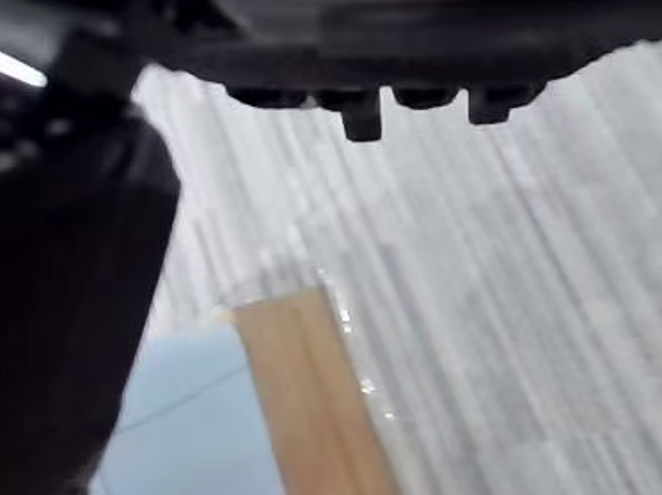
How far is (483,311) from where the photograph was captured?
34.54 inches

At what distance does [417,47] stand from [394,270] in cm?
94.6

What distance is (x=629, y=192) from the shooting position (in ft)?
2.269

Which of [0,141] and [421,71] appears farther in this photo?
[421,71]

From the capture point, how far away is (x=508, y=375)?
2.834ft

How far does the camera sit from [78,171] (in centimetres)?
4.6

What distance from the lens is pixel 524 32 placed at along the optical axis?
6.0cm

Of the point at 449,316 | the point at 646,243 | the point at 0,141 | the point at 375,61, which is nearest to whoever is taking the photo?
the point at 0,141

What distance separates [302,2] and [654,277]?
0.766 meters

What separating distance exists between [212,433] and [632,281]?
66.2 cm

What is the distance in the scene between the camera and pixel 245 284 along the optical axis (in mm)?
1266

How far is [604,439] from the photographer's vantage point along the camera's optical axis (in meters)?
0.778

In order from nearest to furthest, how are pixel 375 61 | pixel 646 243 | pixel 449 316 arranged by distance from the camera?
pixel 375 61, pixel 646 243, pixel 449 316

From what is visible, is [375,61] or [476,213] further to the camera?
[476,213]

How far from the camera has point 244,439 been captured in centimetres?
90.9

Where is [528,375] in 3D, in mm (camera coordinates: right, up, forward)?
(305, -198, 842)

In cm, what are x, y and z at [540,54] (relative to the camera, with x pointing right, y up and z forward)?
(2.7, 2.5, 6.8)

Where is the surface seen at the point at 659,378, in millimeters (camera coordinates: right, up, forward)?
(432, -173, 714)

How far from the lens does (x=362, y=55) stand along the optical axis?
0.066 metres

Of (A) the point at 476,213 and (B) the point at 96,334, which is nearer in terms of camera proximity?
(B) the point at 96,334

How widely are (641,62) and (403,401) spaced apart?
2.295 ft

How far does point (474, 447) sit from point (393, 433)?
0.182 meters

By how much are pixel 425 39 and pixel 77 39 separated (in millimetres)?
37
